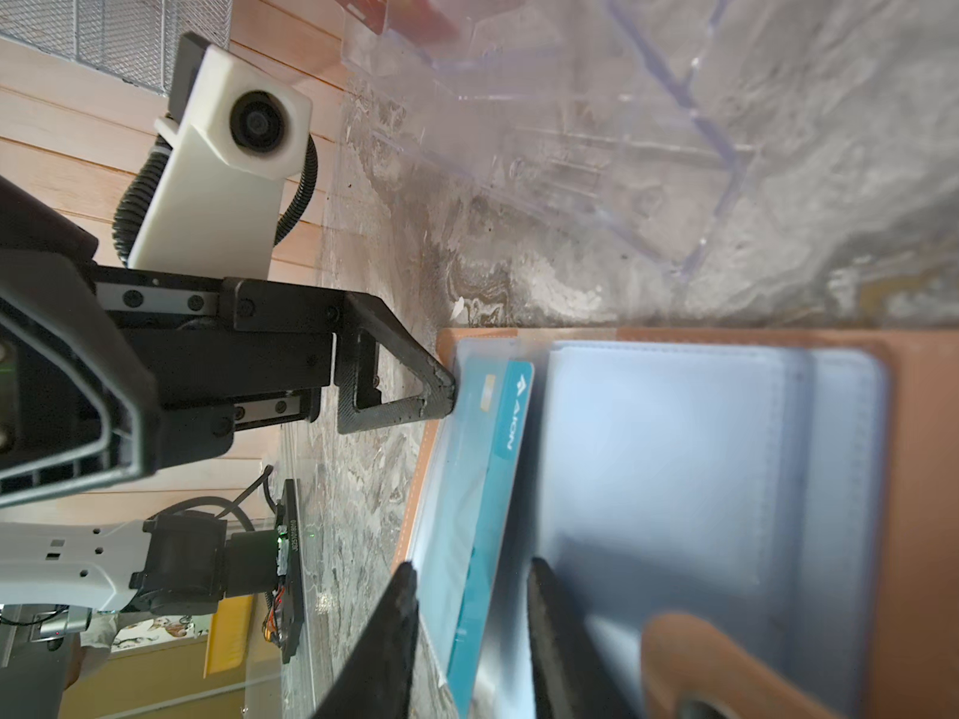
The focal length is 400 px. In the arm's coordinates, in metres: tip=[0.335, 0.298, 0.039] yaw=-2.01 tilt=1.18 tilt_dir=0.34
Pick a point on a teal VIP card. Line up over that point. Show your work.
Teal VIP card: pixel (491, 486)
Spot straight below the gripper: (561, 570)
Error right in the image ~ -0.009 m
Error up in the image ~ 0.020 m
Image right, in the arm's axes = (cos(yaw), sin(yaw)) = (cos(-2.01), sin(-2.01)) = (-0.425, -0.905)
Image up, in the arm's axes = (-sin(yaw), cos(yaw)) = (0.905, -0.425)
Move = error right * image right + error up * image up = -0.009 * (-0.425, -0.905) + 0.020 * (0.905, -0.425) = (0.022, 0.000) m
Target = tip + move = (0.335, 0.298) + (0.022, 0.000) = (0.357, 0.298) m
Length of the move = sqrt(0.022**2 + 0.000**2) = 0.022 m
Lined up before moving (within 0.02 m)? 0.022 >= 0.02, so no
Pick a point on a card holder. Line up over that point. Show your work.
Card holder: pixel (949, 498)
Spot straight below the gripper: (561, 570)
Error right in the image ~ 0.075 m
Error up in the image ~ 0.022 m
Image right, in the arm's axes = (cos(yaw), sin(yaw)) = (cos(-2.01), sin(-2.01)) = (-0.425, -0.905)
Image up, in the arm's axes = (-sin(yaw), cos(yaw)) = (0.905, -0.425)
Move = error right * image right + error up * image up = 0.075 * (-0.425, -0.905) + 0.022 * (0.905, -0.425) = (-0.012, -0.077) m
Target = tip + move = (0.335, 0.298) + (-0.012, -0.077) = (0.323, 0.221) m
Length of the move = sqrt((-0.012)**2 + (-0.077)**2) = 0.078 m
Lined up before moving (within 0.02 m)? 0.078 >= 0.02, so no
